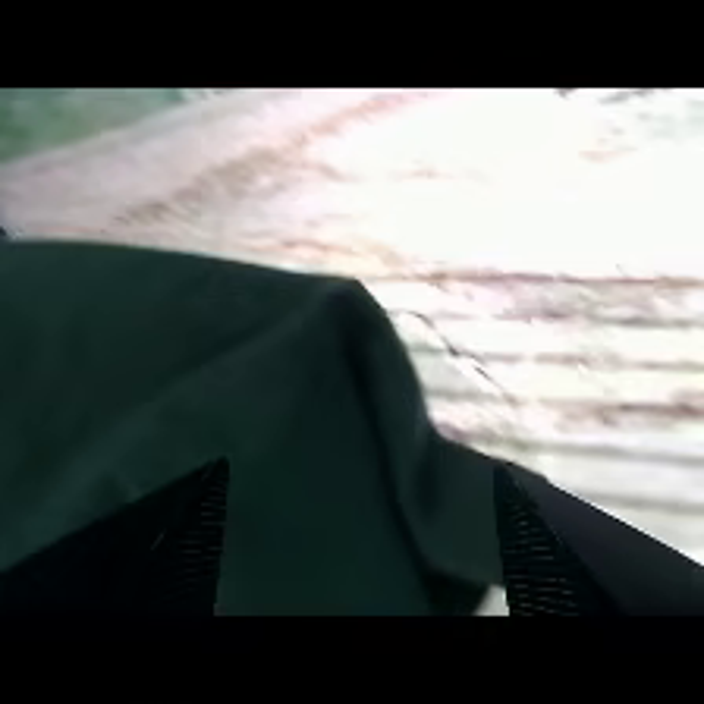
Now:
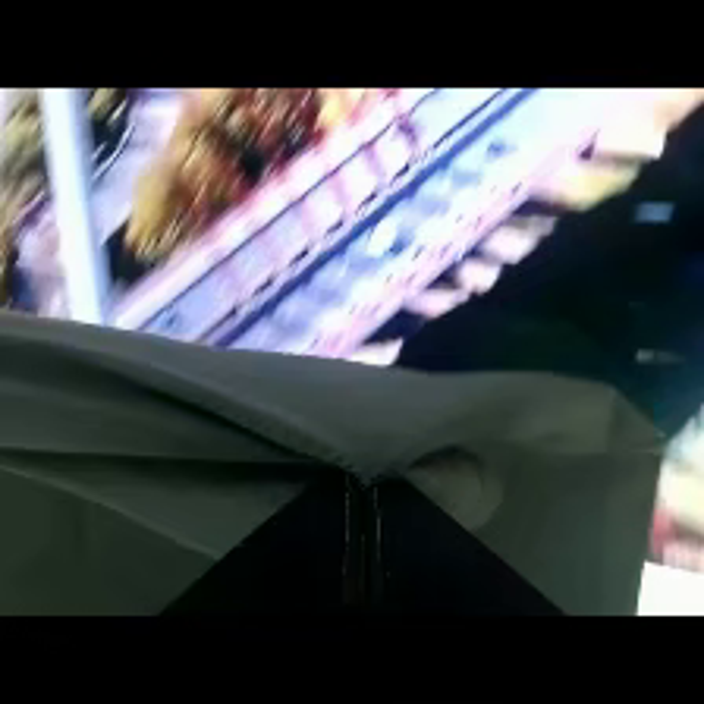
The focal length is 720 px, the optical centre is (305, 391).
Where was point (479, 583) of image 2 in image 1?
on the gripper
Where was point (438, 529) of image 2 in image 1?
on the gripper
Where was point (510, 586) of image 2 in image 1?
on the gripper
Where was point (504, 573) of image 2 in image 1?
on the gripper
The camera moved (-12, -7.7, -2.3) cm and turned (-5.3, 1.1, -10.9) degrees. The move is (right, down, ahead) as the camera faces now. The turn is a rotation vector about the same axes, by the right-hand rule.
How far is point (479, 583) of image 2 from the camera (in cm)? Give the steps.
Same point in image 1: it moves with the camera, so can't triangulate
Depth by eye ~ 11.0 cm
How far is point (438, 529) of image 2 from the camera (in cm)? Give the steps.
Same point in image 1: it moves with the camera, so can't triangulate
Depth by eye ~ 13.2 cm
